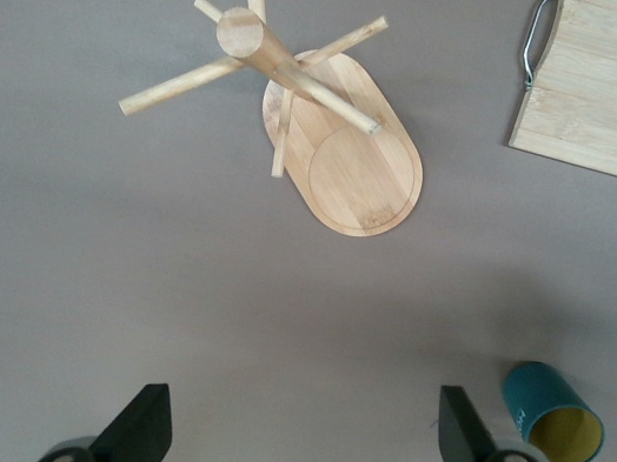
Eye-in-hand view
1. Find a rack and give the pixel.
(330, 128)
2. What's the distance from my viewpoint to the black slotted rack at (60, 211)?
This image doesn't seem to have a black slotted rack in it.
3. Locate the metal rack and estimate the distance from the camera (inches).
I can't see the metal rack here.
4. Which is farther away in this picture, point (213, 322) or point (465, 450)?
Point (213, 322)
